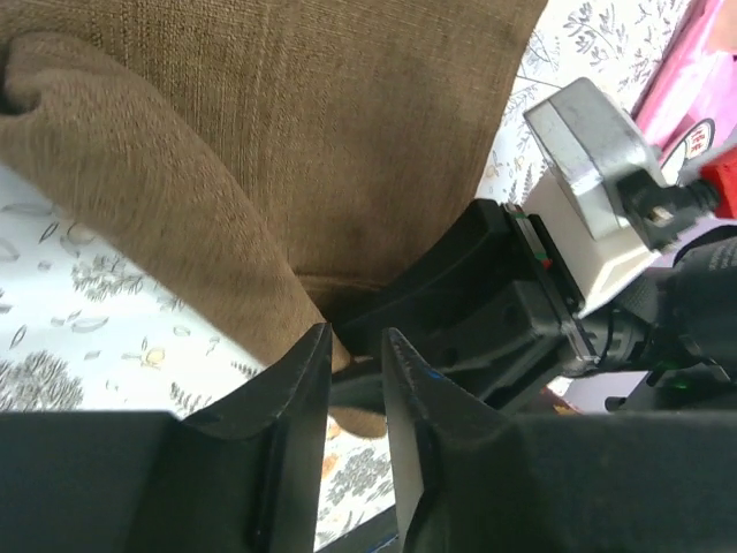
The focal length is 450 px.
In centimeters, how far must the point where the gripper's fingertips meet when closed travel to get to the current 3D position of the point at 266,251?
4.4

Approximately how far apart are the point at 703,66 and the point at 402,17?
387mm

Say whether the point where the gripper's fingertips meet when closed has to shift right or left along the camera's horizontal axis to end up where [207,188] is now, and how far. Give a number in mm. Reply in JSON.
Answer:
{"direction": "left", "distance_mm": 44}

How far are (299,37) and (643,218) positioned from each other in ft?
0.424

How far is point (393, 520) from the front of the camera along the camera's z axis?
0.279 feet

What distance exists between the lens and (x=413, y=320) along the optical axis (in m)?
0.220

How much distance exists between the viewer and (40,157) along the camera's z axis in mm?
110

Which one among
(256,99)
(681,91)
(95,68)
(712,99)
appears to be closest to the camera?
(95,68)

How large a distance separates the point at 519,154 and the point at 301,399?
267 mm

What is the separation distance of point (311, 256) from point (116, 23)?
11.8cm

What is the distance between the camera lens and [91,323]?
16.0 centimetres

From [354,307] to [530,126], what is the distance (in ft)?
0.378

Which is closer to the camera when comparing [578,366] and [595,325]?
[578,366]

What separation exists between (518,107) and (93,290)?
248 millimetres

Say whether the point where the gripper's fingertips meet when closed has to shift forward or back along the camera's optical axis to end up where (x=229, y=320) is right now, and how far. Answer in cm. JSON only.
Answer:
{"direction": "forward", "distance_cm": 2.3}

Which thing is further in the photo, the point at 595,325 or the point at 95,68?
the point at 595,325

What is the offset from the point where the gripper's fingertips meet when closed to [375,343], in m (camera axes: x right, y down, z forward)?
(0.010, 0.014, 0.080)

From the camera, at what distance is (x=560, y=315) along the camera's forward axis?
16.4cm

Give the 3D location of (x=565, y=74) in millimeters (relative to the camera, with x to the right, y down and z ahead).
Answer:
(135, -134, 291)

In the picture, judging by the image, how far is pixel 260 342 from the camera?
185 millimetres

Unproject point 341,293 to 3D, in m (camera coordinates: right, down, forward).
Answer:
(-0.009, 0.006, 0.235)

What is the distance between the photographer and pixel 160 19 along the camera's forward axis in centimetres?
13.0

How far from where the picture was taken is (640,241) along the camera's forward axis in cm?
15.0

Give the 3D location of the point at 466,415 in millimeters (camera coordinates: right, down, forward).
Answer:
(18, 23, 76)

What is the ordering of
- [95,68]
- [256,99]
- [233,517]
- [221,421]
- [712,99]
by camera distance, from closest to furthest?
[233,517], [221,421], [95,68], [256,99], [712,99]

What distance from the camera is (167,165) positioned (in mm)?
123

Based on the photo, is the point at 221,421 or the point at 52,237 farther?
the point at 52,237
